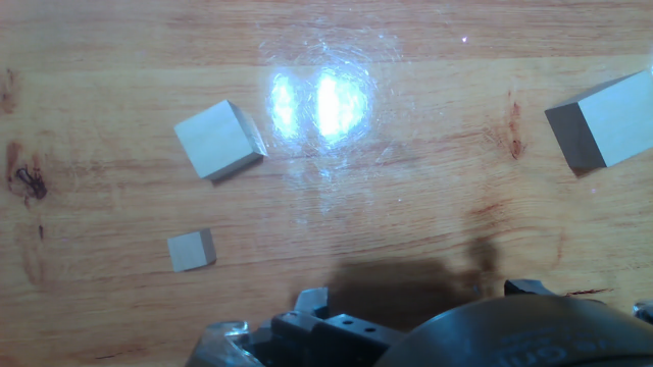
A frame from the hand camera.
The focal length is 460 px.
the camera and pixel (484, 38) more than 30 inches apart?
no
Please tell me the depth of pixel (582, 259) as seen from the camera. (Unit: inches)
roughly 17 inches
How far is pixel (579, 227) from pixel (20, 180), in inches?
roughly 20 inches
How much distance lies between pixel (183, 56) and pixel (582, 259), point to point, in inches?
roughly 16 inches
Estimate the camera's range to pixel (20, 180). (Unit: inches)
roughly 17 inches
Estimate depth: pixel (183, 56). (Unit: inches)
roughly 17 inches
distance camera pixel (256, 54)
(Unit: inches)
roughly 17 inches
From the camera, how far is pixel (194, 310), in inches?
roughly 17 inches
